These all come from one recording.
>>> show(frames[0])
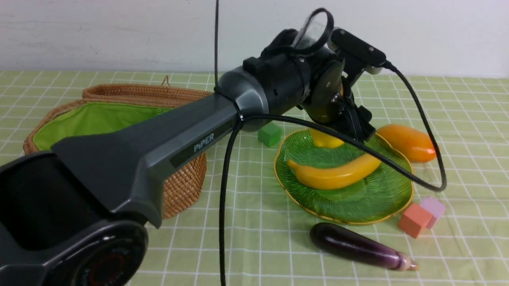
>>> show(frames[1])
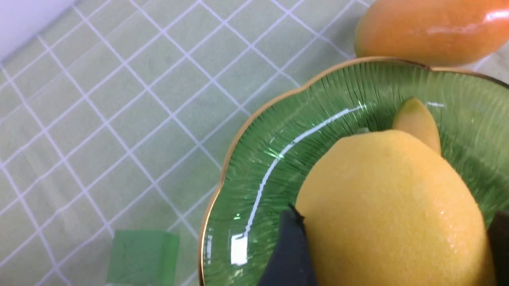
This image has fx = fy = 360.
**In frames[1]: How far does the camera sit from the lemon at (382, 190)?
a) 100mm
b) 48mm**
a

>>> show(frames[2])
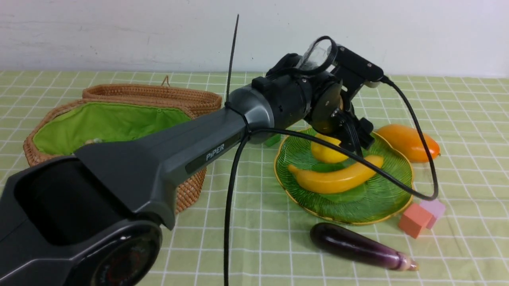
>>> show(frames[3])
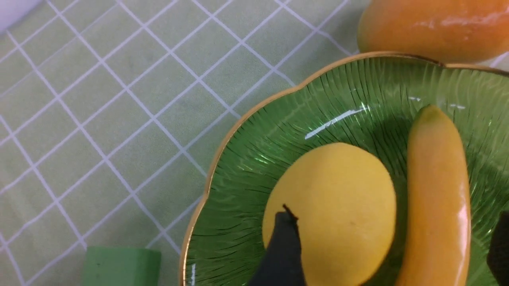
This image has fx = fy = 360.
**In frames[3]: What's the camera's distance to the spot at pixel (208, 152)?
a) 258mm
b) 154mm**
a

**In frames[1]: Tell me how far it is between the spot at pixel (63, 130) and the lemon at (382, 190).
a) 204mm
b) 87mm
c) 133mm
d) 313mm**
d

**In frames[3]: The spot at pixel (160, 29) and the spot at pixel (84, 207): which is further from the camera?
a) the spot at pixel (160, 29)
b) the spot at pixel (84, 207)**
a

